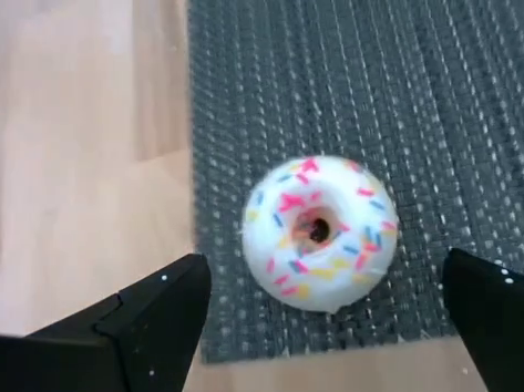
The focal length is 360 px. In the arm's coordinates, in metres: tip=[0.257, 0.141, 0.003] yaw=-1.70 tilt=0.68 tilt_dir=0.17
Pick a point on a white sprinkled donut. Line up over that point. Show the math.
White sprinkled donut: pixel (320, 231)
Spot straight below the gripper: (326, 262)
Offset right in the picture ≈ -0.001 m
Offset up in the picture ≈ 0.009 m
Picture right, in the arm's axes = (cos(yaw), sin(yaw)) = (cos(-1.70), sin(-1.70)) = (-0.129, -0.992)
Picture up, in the arm's axes = (-sin(yaw), cos(yaw)) = (0.992, -0.129)
Move = offset right · picture right + offset up · picture up = -0.001 · (-0.129, -0.992) + 0.009 · (0.992, -0.129) = (0.009, 0.000) m
Goal = tip + move = (0.257, 0.141) + (0.009, 0.000) = (0.266, 0.141) m
Length of the move = √(0.009² + 0.000²) = 0.009 m
Lined up to begin with (within 0.02 m)? 0.009 < 0.02, so yes
